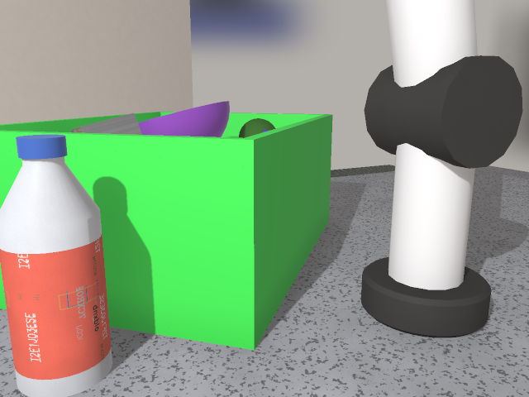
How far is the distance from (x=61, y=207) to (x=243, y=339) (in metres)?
0.176

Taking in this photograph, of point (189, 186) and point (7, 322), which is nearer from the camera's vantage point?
point (189, 186)

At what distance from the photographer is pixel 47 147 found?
29.6 cm

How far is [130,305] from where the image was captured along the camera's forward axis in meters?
0.400

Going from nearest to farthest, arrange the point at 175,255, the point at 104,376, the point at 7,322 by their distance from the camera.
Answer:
the point at 104,376 < the point at 175,255 < the point at 7,322

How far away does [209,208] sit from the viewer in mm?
358

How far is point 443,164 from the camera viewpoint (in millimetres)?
380

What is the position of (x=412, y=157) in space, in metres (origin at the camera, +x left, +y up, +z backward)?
(-0.125, 0.035, -0.392)

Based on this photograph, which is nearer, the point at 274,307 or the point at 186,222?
the point at 186,222

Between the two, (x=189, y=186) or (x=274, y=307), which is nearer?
(x=189, y=186)

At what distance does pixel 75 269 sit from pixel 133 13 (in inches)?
184.83

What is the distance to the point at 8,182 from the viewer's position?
1.339 ft

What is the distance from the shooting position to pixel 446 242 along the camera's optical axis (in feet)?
1.297

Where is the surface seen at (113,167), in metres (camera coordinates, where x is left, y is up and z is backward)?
(0.122, 0.025, -0.374)

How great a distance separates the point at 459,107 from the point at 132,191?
264mm

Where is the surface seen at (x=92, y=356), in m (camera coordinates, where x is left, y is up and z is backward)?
(0.120, -0.111, -0.324)

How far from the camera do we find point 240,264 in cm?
36.1

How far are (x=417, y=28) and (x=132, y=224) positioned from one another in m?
0.275

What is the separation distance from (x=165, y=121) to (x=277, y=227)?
20.0 centimetres

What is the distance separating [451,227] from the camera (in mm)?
392

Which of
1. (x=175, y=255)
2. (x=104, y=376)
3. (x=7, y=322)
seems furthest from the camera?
(x=7, y=322)

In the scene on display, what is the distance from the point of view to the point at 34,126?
0.513m

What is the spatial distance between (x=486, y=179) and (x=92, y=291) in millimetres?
1021
